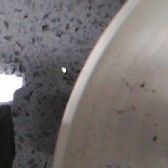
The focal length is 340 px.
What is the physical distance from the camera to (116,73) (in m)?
0.12

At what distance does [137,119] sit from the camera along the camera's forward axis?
132 millimetres

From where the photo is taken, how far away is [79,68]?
0.13 m

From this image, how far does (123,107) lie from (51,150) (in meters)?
0.03

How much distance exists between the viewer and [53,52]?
13.1 centimetres

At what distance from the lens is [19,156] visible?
139 mm

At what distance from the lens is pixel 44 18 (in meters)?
0.13

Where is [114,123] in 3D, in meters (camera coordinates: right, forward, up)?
(0.011, 0.129, -0.014)

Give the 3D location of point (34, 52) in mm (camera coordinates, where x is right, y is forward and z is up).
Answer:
(-19, 132, 12)

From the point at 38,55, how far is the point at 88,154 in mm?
41

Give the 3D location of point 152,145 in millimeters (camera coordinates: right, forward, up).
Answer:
(26, 134, -23)

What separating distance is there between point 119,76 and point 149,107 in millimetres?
18

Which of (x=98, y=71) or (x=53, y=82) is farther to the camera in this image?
(x=53, y=82)

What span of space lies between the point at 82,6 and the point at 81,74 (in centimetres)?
3.6

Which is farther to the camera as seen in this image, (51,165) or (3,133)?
(51,165)

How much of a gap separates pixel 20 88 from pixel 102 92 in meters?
0.03

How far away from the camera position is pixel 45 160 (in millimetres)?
138

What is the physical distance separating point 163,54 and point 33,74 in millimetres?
50

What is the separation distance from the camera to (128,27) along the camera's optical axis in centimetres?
10.7

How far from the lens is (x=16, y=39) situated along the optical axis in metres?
0.13

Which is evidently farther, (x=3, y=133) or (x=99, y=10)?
(x=99, y=10)
